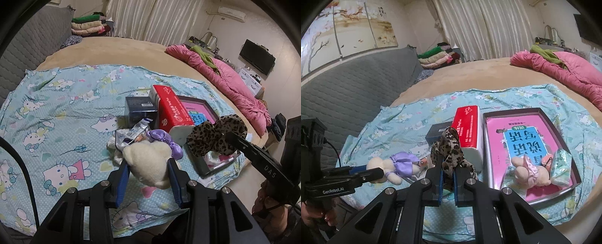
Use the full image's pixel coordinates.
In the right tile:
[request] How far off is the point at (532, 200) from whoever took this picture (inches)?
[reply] I'd estimate 6.0 in.
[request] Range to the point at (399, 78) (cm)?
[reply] It's roughly 114.9 cm from the lens.
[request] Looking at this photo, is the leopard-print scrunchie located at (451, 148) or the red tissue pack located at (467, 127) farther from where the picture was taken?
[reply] The red tissue pack sits farther back.
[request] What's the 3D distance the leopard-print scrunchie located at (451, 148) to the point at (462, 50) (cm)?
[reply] I get 282.4 cm.
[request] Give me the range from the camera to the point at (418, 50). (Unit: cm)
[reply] Looks like 220.6 cm.
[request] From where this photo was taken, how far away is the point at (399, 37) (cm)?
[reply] The point at (399, 37) sits about 149.1 cm away.
